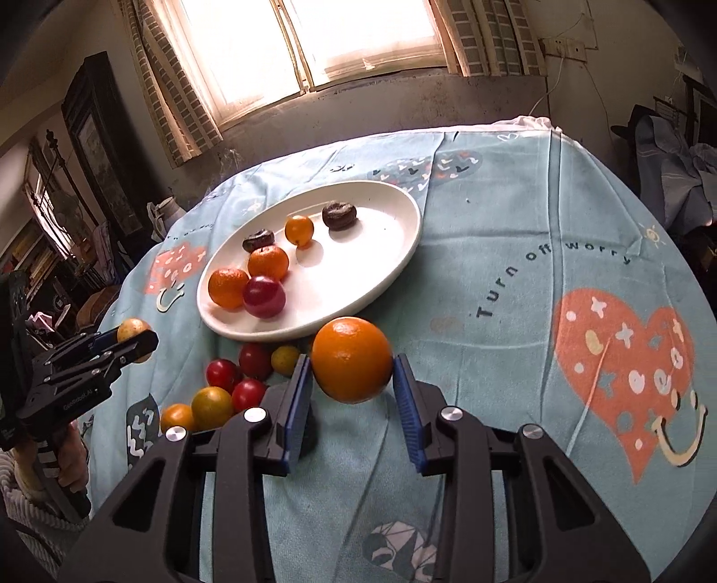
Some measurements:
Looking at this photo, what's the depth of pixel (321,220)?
34.9 centimetres
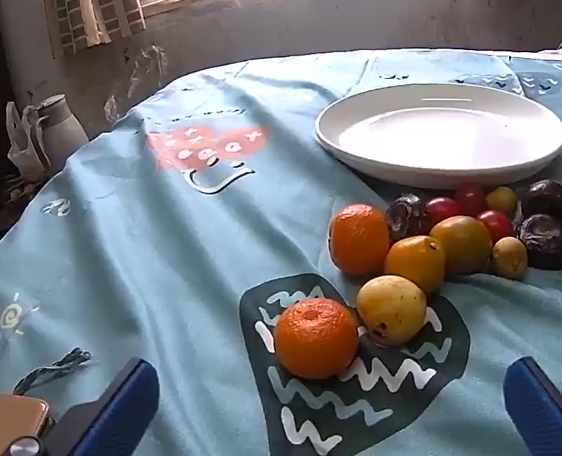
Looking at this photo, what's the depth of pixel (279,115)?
48.6 centimetres
